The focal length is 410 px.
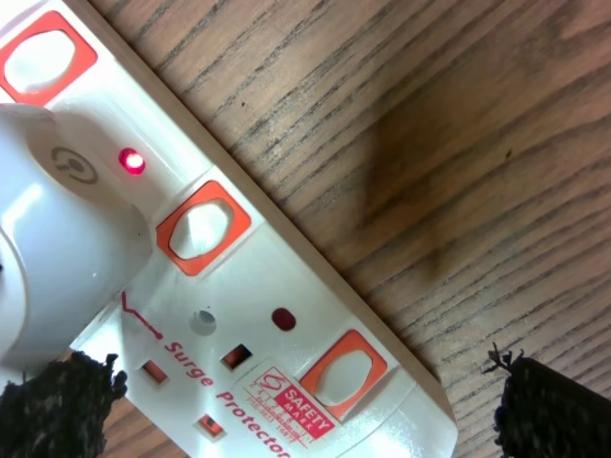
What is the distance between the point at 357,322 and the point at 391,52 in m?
0.073

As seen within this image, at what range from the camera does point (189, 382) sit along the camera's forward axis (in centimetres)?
11.4

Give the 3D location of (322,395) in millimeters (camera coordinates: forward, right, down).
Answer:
(111, 5, 45)

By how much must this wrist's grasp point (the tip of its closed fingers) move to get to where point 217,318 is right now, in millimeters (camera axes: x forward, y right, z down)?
(14, -24, -11)

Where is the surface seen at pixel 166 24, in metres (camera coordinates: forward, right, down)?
(0.114, -0.039, -0.057)

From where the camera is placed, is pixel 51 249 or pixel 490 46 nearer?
pixel 51 249

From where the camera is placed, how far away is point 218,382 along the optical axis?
0.113 meters

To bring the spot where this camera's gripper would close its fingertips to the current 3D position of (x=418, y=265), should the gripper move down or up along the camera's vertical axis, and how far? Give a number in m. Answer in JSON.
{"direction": "up", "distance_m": 0.023}

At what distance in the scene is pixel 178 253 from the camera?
0.344 ft

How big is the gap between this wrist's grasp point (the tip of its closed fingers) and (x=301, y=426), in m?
0.027

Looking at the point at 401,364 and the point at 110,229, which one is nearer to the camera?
the point at 110,229

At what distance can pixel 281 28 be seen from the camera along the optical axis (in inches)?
4.39

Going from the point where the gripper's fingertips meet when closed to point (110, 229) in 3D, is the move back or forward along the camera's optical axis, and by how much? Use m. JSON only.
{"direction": "back", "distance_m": 0.018}

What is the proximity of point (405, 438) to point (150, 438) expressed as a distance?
9.6 cm

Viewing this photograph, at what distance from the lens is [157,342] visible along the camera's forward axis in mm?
112

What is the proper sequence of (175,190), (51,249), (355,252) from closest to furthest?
(51,249), (175,190), (355,252)

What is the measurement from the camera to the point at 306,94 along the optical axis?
0.115 m

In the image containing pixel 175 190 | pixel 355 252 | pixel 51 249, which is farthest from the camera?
pixel 355 252

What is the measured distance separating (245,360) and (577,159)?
0.107 meters

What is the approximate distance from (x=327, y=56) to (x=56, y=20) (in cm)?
6.7

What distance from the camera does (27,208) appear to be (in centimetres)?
7.1

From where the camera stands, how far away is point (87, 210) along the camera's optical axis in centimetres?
7.5

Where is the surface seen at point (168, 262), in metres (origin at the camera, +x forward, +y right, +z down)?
(0.105, -0.035, 0.009)

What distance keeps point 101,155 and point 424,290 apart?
0.097 metres

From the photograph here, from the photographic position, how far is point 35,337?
76 mm

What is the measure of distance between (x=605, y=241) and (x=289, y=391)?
0.100m

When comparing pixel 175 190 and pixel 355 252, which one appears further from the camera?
pixel 355 252
